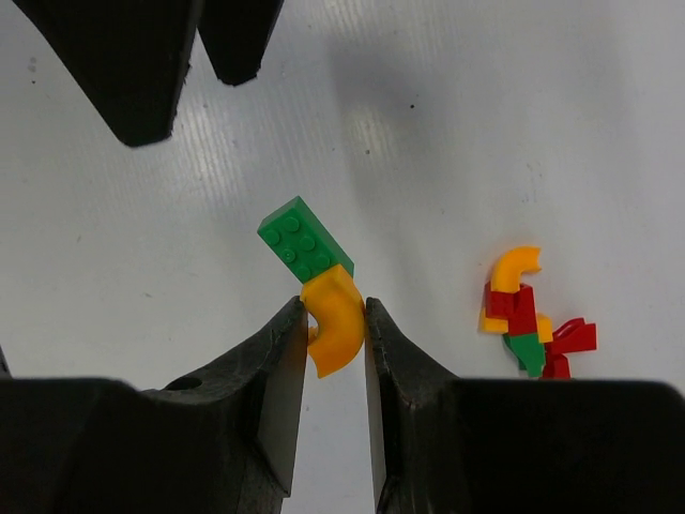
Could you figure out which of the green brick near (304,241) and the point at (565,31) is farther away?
the point at (565,31)
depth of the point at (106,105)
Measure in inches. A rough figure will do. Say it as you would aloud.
four inches
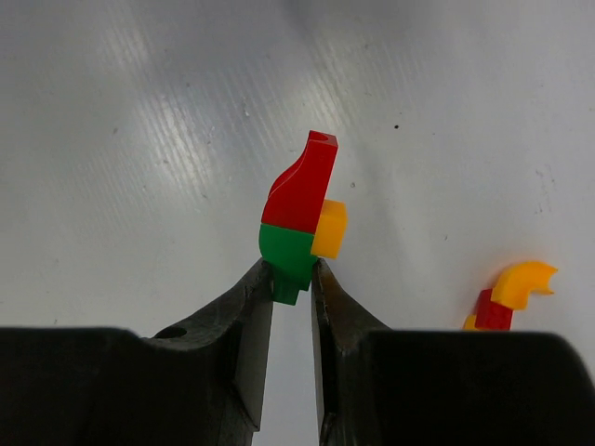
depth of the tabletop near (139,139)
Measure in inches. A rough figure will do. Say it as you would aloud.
eight inches
